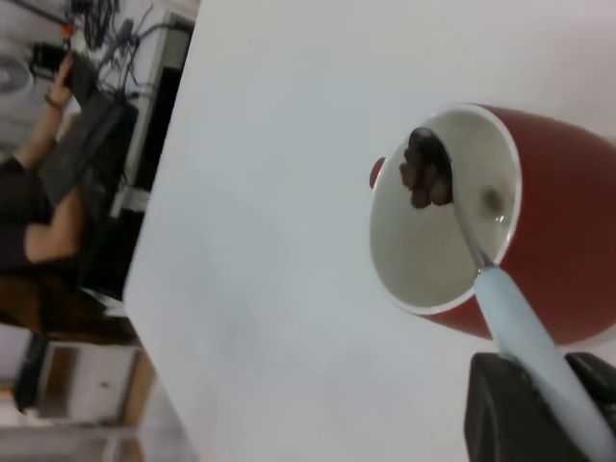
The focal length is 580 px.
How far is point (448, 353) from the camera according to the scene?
31.9cm

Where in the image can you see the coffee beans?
[426, 171]

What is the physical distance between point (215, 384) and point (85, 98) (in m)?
1.328

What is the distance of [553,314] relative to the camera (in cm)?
21.7

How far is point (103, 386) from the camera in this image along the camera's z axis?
234.3cm

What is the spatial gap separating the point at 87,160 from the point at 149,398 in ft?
4.119

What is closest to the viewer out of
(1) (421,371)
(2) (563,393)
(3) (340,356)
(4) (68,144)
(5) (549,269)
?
(2) (563,393)

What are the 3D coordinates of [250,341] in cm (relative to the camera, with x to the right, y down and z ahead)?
(-4.5, 9.0, 50.3)

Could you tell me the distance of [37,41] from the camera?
211.6 centimetres

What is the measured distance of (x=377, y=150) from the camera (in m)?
0.398

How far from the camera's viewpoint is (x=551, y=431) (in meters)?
0.092

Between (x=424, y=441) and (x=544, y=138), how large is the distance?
0.186 metres

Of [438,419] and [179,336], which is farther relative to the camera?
[179,336]

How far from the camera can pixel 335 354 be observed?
1.313ft

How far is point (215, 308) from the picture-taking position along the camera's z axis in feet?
1.885

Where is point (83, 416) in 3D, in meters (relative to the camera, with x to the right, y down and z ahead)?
(-0.871, 0.714, 2.340)

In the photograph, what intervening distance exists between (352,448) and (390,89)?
0.774ft

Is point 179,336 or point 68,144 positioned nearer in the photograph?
point 179,336
